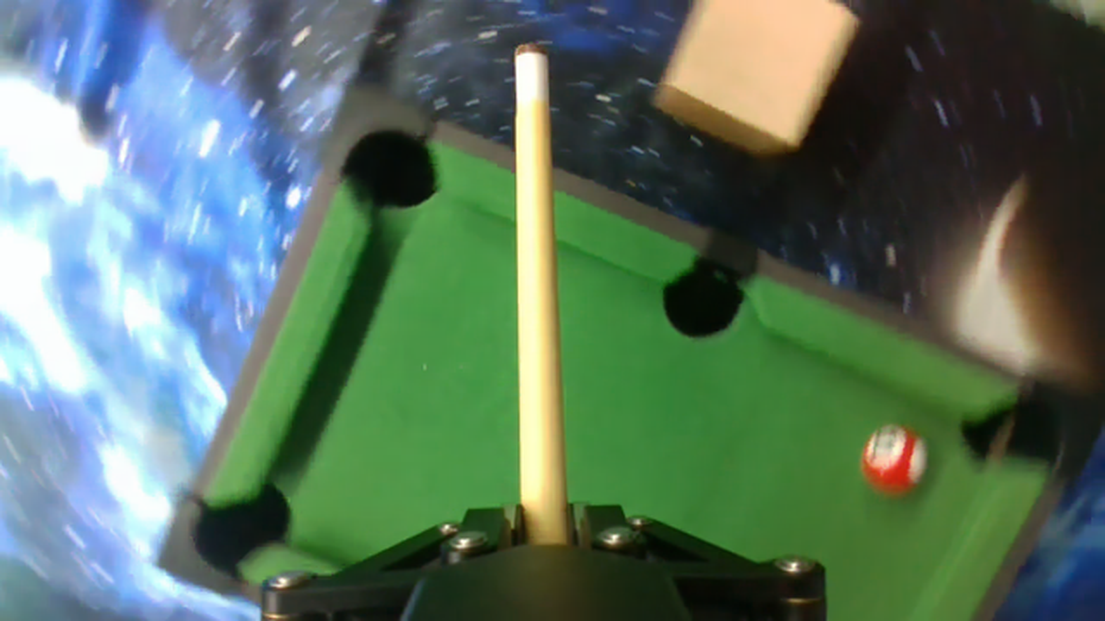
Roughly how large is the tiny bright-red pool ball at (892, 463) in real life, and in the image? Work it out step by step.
True span ≈ 3.1 cm
Opposite edges: (879, 490), (909, 430)
Span in pixels = √((909 − 879)² + (490 − 430)²) = 67 px
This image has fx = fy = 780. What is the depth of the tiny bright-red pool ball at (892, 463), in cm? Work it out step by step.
Distance from the camera = focal length × true span ÷ span in pixels = 780 × 3.1 ÷ 67 = 36.1 cm
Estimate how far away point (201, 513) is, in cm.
34.2
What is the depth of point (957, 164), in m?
0.401
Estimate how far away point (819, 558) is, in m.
0.371
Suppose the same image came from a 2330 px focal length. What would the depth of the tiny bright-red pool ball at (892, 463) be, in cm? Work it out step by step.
Distance from the camera = focal length × true span ÷ span in pixels = 2330 × 3.1 ÷ 67 = 107.8 cm
